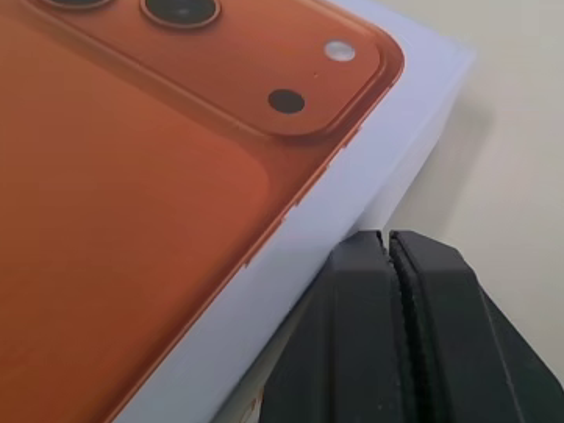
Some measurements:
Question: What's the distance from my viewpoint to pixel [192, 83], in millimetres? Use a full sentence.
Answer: Pixel [192, 83] is at a depth of 110 millimetres.

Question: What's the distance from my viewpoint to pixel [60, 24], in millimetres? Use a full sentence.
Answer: Pixel [60, 24] is at a depth of 115 millimetres.

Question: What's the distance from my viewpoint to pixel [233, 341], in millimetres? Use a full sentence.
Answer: Pixel [233, 341] is at a depth of 82 millimetres.

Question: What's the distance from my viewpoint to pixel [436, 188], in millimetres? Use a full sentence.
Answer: Pixel [436, 188] is at a depth of 163 millimetres.

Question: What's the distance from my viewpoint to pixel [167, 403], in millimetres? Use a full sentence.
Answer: Pixel [167, 403] is at a depth of 76 millimetres.

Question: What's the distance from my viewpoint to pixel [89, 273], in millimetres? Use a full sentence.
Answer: Pixel [89, 273] is at a depth of 84 millimetres.

